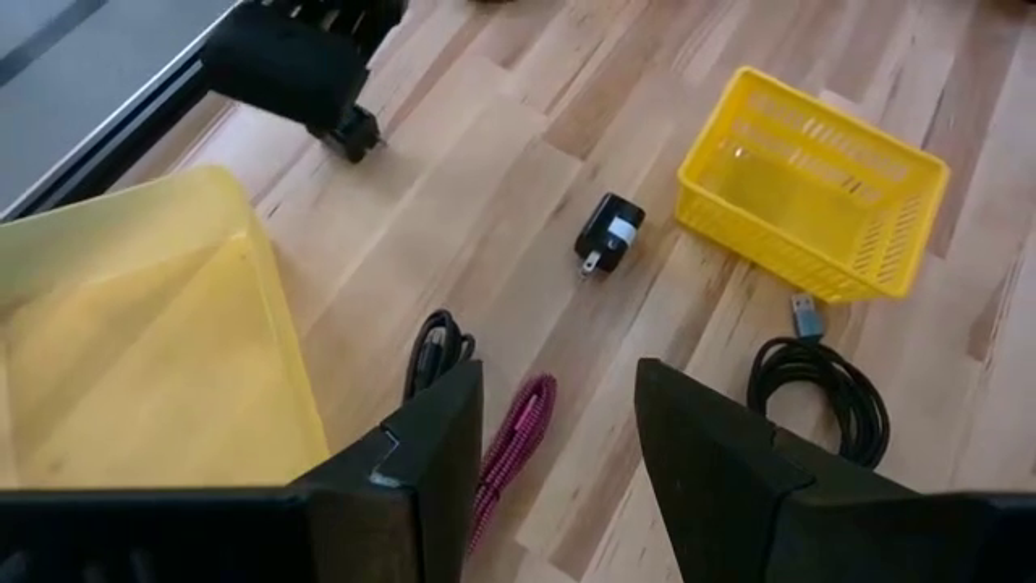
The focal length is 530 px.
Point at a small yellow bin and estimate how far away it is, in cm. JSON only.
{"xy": [811, 193], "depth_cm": 40.4}
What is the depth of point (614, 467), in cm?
32.5
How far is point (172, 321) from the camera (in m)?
0.34
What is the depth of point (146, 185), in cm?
29.7
